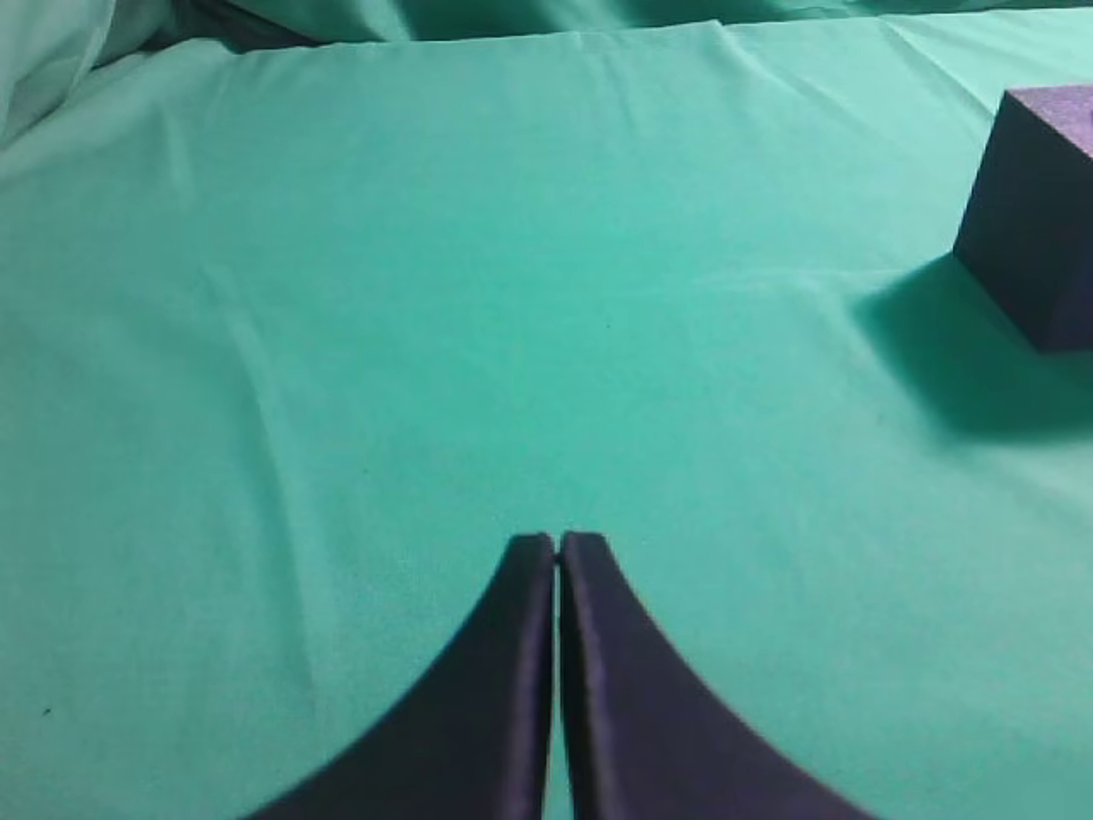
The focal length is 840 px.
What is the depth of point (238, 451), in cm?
32.5
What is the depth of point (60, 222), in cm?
44.8
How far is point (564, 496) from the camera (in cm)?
29.5
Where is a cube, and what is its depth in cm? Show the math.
Pixel: (1037, 205)
Edges: (1022, 87), (1022, 332)
Span in pixels = 332 - 87 = 245 px
Physical span ≈ 9.9 cm
Distance = focal length · physical span / span in pixels = 840 · 9.9 / 245 = 33.9 cm
